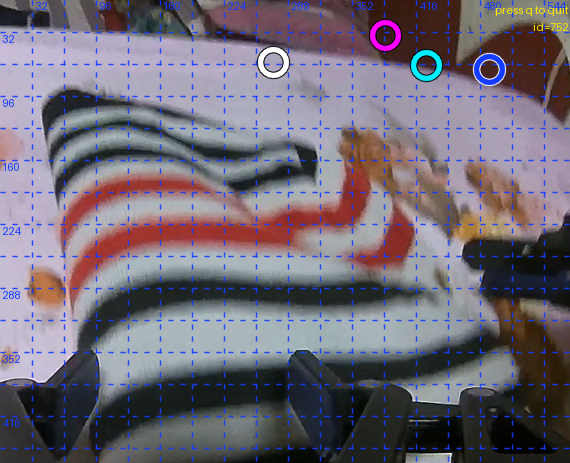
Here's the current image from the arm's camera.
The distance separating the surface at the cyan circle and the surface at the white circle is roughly 858 mm.
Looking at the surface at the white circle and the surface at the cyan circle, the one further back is the surface at the cyan circle.
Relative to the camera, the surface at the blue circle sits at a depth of 1128 mm.
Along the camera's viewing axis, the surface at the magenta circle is 1394 mm out.
